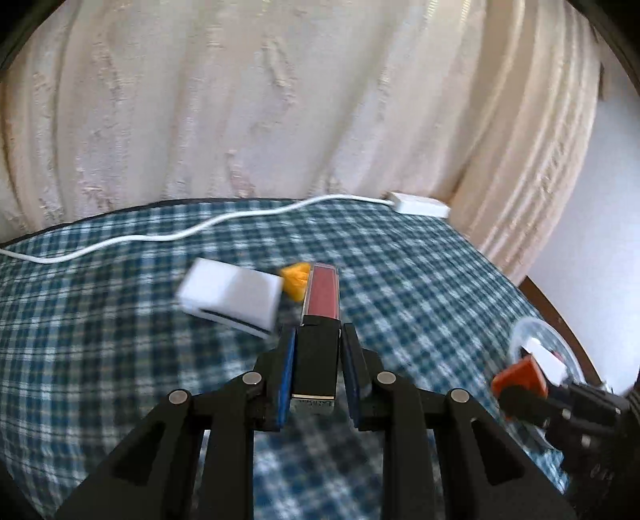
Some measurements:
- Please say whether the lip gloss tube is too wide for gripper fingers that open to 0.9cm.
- Yes
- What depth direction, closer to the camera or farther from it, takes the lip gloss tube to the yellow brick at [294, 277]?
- Farther
